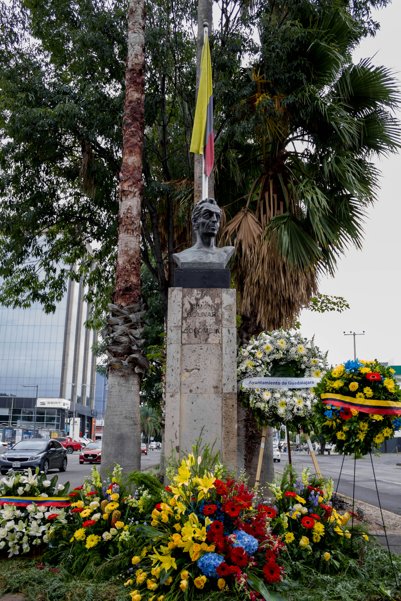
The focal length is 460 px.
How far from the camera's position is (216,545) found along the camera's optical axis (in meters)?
3.44

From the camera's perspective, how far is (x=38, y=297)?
1293cm

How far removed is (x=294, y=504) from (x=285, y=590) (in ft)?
3.39

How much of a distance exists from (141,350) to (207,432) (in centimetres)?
180

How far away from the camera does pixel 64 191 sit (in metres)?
12.2

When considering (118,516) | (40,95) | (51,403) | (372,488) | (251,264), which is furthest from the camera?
(51,403)

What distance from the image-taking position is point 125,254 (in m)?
7.20

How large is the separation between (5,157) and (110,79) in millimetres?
3098

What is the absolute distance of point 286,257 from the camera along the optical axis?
796 centimetres

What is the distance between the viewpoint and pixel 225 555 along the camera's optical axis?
342cm

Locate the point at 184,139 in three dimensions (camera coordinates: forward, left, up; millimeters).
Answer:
(12477, 429, 4317)

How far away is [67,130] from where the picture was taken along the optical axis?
33.3 ft

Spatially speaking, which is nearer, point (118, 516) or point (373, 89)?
point (118, 516)

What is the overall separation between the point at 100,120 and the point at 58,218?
348 cm

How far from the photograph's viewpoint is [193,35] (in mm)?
11164

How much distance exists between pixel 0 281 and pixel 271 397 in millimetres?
53800

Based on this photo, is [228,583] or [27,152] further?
[27,152]

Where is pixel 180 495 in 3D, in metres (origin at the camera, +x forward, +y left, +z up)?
(3.73, 0.16, -1.57)

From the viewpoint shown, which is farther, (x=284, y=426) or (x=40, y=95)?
(x=40, y=95)

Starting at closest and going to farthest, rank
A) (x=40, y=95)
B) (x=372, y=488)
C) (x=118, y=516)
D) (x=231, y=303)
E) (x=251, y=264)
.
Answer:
(x=118, y=516), (x=231, y=303), (x=251, y=264), (x=40, y=95), (x=372, y=488)

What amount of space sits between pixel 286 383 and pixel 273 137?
20.0 feet

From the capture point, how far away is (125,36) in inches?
417

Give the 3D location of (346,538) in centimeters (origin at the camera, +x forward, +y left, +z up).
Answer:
(449, -141, -231)
